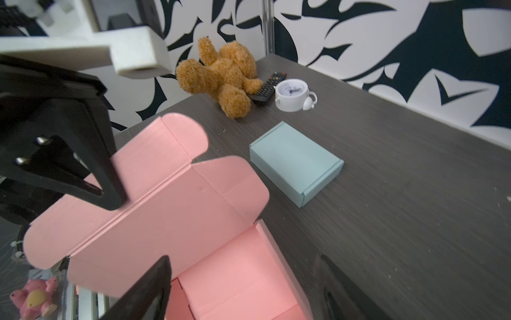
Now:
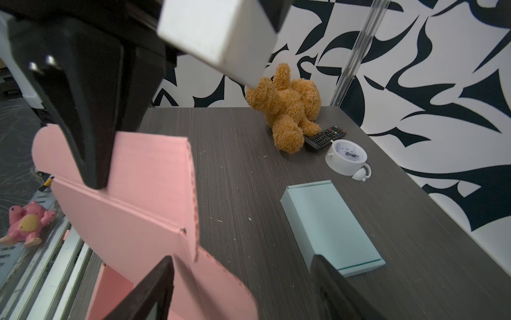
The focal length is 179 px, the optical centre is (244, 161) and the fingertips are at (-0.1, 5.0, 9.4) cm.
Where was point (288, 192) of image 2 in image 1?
[252, 149]
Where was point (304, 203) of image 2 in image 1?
[268, 151]
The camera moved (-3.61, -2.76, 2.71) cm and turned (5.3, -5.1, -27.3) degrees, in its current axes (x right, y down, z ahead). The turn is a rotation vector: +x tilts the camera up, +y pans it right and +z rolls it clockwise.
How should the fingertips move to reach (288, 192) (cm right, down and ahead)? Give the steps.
Match in image 1: (252, 149)
Lens distortion: small
Corrected for the turn = (252, 149) rotated by (-5.3, 5.1, 27.3) degrees = (268, 174)
Disparity in x = 268 - 288 = -20 px
Pixels from centre = 268 - 244 = 24 px
Depth = (focal length * move right - pixels from centre * move ahead) / disparity = (179 * (-3.61) - 24 * 2.71) / (-20) = (-646.19 - 65.04) / (-20) = -711.23 / (-20) = 35.6 cm
Right of the camera ≈ 8.9 cm
Down from the camera ≈ 5.7 cm
Offset = (right, down, depth) - fingertips = (8.9, 5.7, 35.6) - (-0.1, 5.0, 9.4) = (9.0, 0.7, 26.2) cm
Between the fingers? no
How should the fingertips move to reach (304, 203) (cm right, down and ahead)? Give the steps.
Match in image 1: (268, 151)
Lens distortion: small
Corrected for the turn = (268, 151) rotated by (-5.3, 5.1, 27.3) degrees = (282, 183)
Disparity in x = 282 - 304 = -22 px
Pixels from centre = 282 - 244 = 38 px
Depth = (focal length * move right - pixels from centre * move ahead) / disparity = (179 * (-3.61) - 38 * 2.71) / (-22) = (-646.19 - 102.98) / (-22) = -749.17 / (-22) = 34.1 cm
Right of the camera ≈ 11.6 cm
Down from the camera ≈ 7.4 cm
Offset = (right, down, depth) - fingertips = (11.6, 7.4, 34.1) - (-0.1, 5.0, 9.4) = (11.7, 2.4, 24.7) cm
Between the fingers? no
